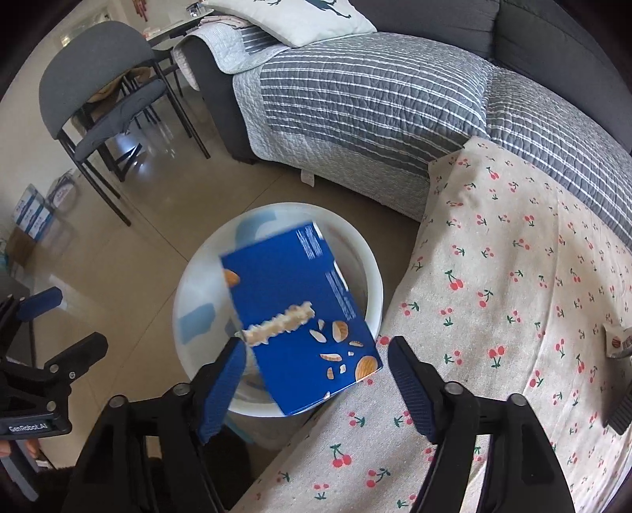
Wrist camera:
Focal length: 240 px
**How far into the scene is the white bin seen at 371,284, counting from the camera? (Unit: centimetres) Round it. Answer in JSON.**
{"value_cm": 17}

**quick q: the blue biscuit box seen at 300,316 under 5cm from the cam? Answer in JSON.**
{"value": false}

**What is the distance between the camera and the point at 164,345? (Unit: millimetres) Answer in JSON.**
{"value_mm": 520}

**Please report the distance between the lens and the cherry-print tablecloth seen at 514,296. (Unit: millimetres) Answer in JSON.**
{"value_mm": 148}

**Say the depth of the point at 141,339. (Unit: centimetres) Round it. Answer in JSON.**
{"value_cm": 54}

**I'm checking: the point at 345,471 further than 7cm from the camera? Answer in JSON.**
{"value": true}

